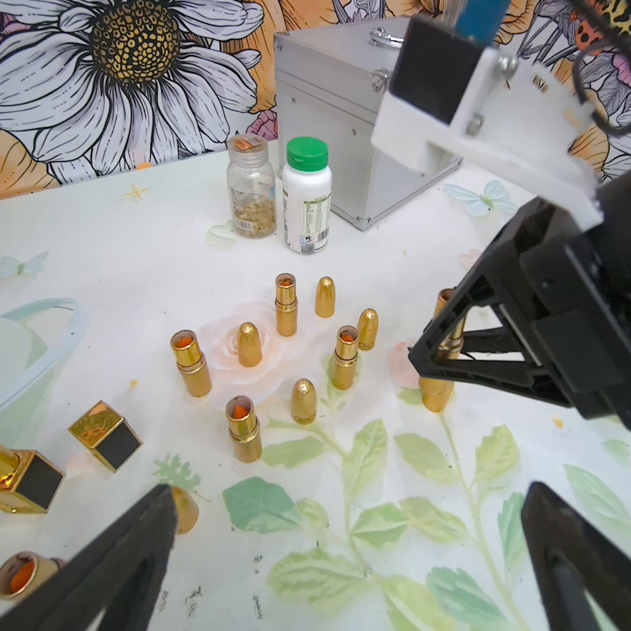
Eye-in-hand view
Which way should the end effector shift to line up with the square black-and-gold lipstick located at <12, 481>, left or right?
left

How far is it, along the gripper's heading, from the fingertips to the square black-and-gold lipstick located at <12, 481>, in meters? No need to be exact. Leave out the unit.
0.07

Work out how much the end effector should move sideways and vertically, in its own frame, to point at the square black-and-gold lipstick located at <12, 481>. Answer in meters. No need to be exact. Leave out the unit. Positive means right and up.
(-0.19, -0.08)

